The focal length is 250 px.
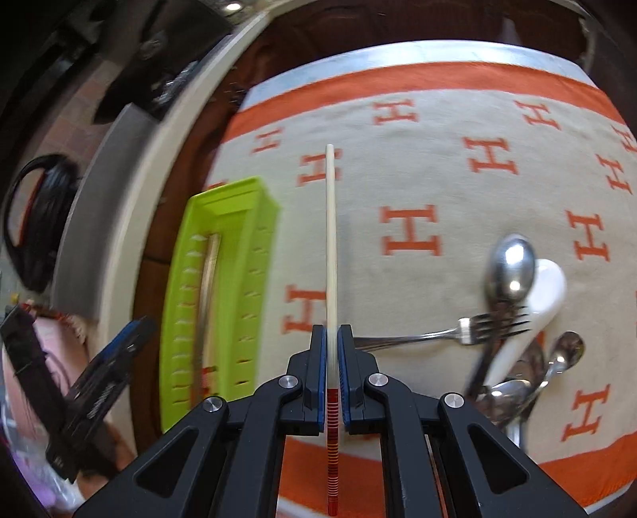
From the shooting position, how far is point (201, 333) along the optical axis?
252 millimetres

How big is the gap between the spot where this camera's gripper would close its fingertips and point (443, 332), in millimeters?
87

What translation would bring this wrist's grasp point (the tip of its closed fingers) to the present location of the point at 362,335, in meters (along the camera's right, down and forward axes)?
(0.025, 0.012, 0.056)

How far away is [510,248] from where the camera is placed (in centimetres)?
14.8

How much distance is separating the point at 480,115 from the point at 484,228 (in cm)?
13.6

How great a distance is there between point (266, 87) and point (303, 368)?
0.486 metres

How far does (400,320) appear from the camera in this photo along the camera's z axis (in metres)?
0.176

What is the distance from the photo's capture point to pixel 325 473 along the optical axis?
164 mm

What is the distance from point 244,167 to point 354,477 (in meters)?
0.375

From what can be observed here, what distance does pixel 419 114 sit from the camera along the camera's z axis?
0.683 ft

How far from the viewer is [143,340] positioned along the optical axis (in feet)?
0.521

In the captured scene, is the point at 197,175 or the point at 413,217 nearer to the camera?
the point at 413,217

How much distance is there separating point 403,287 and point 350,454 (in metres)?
0.146

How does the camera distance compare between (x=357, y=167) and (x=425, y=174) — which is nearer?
(x=425, y=174)

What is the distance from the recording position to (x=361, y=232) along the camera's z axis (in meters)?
0.205

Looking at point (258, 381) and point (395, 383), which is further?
point (258, 381)

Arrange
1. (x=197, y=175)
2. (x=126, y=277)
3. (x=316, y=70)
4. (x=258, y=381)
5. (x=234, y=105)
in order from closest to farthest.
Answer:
1. (x=258, y=381)
2. (x=126, y=277)
3. (x=316, y=70)
4. (x=197, y=175)
5. (x=234, y=105)

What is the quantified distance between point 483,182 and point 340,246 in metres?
0.140

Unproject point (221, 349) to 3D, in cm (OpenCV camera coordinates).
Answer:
(-11.7, 8.2, 23.8)

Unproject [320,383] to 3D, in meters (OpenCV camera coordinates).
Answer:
(-0.003, 0.039, 0.081)

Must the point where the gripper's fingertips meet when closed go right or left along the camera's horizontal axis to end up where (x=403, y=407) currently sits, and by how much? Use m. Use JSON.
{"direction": "right", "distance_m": 0.022}

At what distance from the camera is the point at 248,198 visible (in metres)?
0.244

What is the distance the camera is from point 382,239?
19.7 centimetres

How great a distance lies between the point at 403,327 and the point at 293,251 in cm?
12.1

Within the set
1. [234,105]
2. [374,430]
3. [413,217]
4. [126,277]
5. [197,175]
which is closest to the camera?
[374,430]

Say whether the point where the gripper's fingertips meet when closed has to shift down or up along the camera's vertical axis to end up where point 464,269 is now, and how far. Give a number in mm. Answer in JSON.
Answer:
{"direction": "up", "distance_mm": 40}

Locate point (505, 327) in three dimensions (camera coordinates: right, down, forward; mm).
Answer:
(118, 36, 130)
